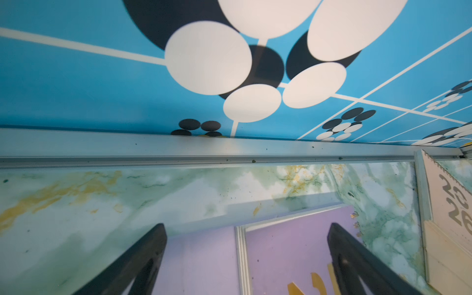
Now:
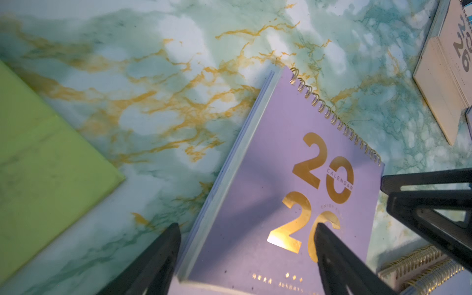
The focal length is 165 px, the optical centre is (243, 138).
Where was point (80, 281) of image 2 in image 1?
out of view
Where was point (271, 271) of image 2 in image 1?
out of view
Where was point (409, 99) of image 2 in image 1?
out of view
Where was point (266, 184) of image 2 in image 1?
out of view
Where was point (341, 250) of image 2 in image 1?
on the gripper
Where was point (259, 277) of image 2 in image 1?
out of view
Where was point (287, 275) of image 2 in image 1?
out of view
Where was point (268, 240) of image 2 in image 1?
out of view
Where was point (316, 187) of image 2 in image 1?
out of view
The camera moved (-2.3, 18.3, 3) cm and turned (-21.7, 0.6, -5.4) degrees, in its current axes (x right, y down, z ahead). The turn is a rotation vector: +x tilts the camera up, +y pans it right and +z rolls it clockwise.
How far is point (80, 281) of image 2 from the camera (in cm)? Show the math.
Match in image 1: out of view, so can't triangulate
Depth by eye ≈ 8.1 cm
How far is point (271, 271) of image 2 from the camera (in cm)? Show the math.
Match in image 1: out of view, so can't triangulate
Depth by eye ≈ 11.0 cm
